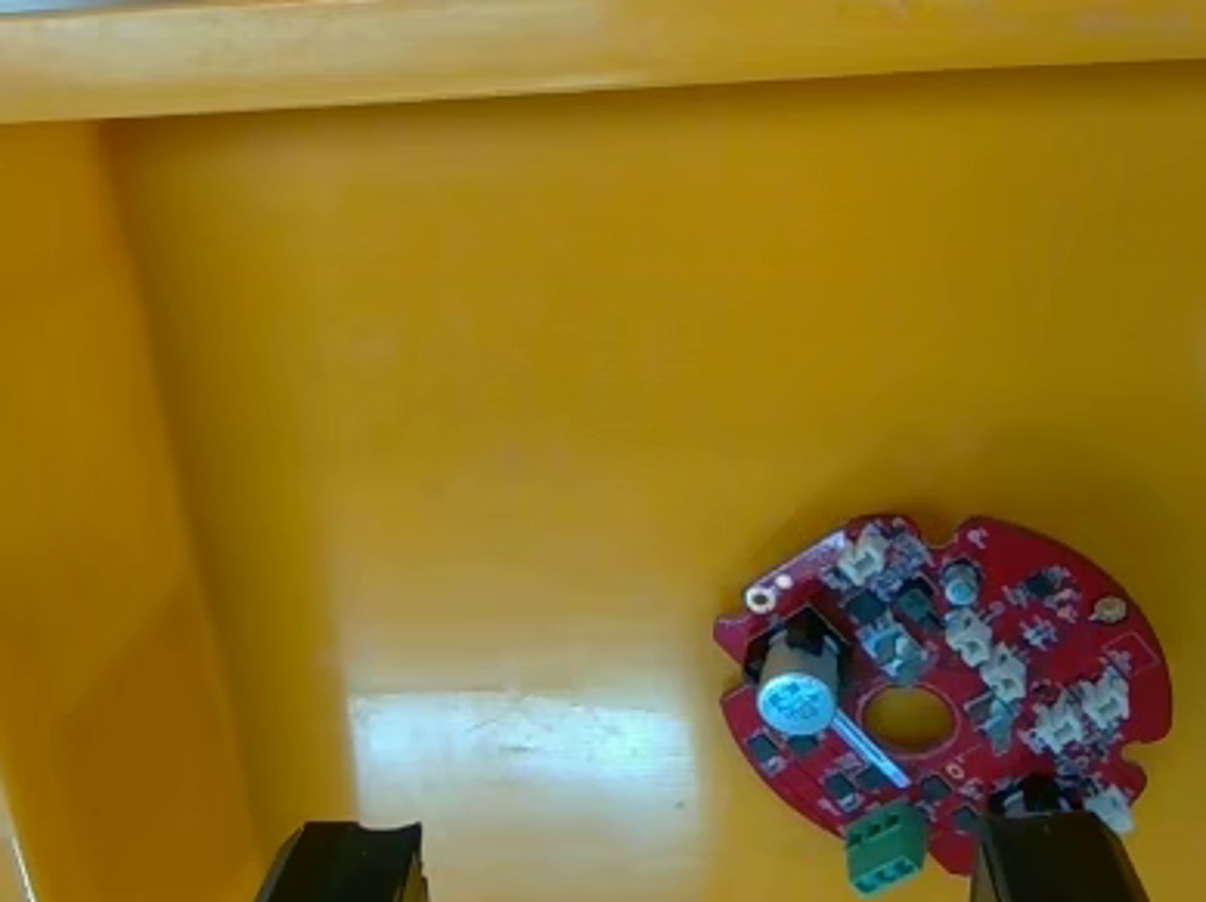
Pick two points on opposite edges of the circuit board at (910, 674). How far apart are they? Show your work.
True size ≈ 8.7 cm
Endpoints: (729, 616), (1127, 745)
Size in the image = √((1127 - 729)² + (745 - 616)²) = 418 px
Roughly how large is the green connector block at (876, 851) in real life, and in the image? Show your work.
True size ≈ 1.9 cm
Endpoints: (846, 866), (924, 828)
Size in the image = √((924 - 846)² + (866 - 828)²) = 87 px
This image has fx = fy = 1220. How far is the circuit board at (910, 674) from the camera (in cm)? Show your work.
Depth = focal length · true size / size in the image = 1220 · 8.7 / 418 = 25.4 cm
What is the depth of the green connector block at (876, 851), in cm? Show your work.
Depth = focal length · true size / size in the image = 1220 · 1.9 / 87 = 26.6 cm
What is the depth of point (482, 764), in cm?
27.5
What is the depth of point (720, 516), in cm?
25.3
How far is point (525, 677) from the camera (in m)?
0.267
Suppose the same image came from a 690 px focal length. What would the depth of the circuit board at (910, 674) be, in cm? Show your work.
Depth = focal length · true size / size in the image = 690 · 8.7 / 418 = 14.4 cm
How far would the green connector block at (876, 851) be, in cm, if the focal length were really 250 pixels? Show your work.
Depth = focal length · true size / size in the image = 250 · 1.9 / 87 = 5.5 cm
